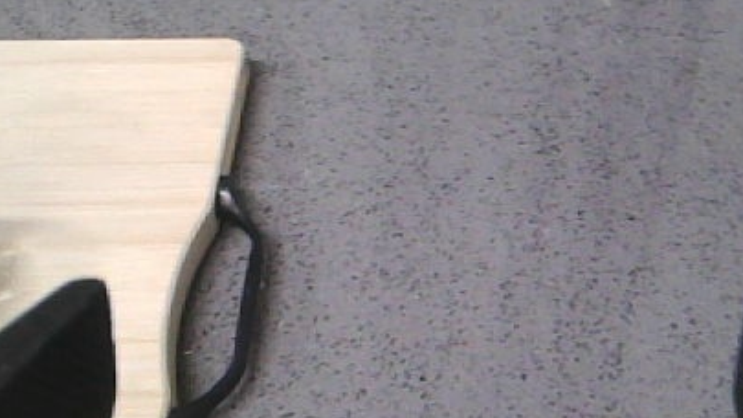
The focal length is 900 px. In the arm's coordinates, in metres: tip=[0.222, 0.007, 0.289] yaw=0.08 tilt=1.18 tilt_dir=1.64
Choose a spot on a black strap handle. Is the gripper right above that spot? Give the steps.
Black strap handle: pixel (254, 294)
Going straight down, the gripper lands: below the picture
Gap right in the picture: about -0.065 m
Gap up in the picture: about 0.126 m
Picture right, in the arm's axes = (cos(yaw), sin(yaw)) = (cos(0.08), sin(0.08)) = (0.997, 0.080)
Picture up, in the arm's axes = (-sin(yaw), cos(yaw)) = (-0.080, 0.997)
Move = gap right * picture right + gap up * picture up = -0.065 * (0.997, 0.080) + 0.126 * (-0.080, 0.997) = (-0.075, 0.120) m
Target = tip + move = (0.222, 0.007) + (-0.075, 0.120) = (0.147, 0.127) m
Length of the move = sqrt((-0.075)^2 + 0.120^2) = 0.142 m
Lined up (within 0.02 m)? 0.142 >= 0.02, so no
